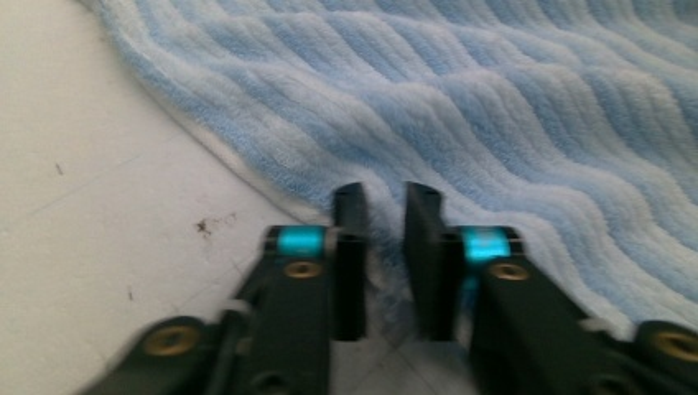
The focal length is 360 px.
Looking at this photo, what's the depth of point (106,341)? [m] about 0.095 metres
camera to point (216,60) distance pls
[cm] about 14.2 centimetres
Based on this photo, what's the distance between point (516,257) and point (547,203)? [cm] about 3.8 centimetres
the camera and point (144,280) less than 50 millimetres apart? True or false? false
